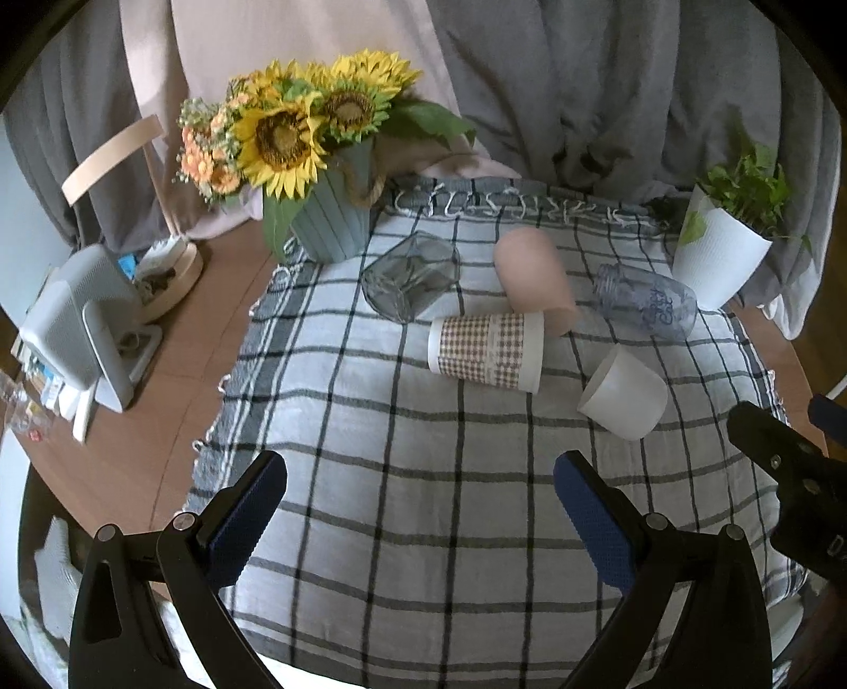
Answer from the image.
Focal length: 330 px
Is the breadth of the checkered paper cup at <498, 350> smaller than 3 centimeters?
No.
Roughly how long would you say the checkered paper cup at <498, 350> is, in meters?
0.092 meters.
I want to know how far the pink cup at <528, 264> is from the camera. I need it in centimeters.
30.0 centimeters.
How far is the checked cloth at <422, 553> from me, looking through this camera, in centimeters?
21.2 centimeters.
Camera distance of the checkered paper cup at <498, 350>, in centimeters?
24.7 centimeters.
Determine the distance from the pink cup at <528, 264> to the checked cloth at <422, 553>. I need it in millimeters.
275 millimeters.
